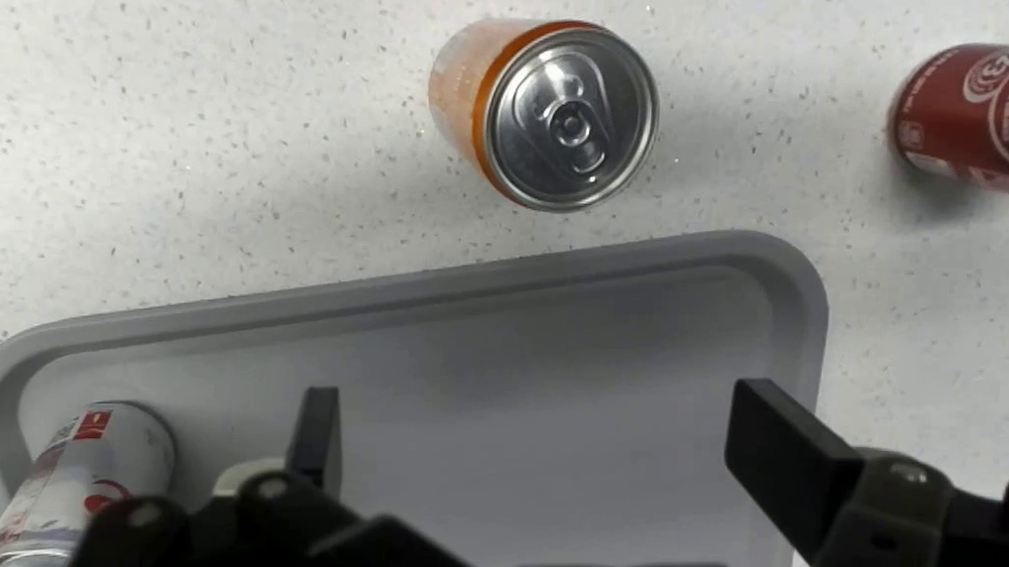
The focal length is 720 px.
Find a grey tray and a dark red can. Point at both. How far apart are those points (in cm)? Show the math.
Grey tray: at (535, 372), depth ≈ 36.5 cm
Dark red can: at (958, 109), depth ≈ 29.9 cm
Offset in the image plane ≈ 19.7 cm
Depth offset = 36.5 − 29.9 = 6.6 cm
Distance = √(offset in the image plane² + depth offset²) = √(19.7² + 6.6²) = 20.8 cm
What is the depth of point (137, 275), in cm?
32.5
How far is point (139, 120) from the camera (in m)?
0.299
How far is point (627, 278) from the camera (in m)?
0.349
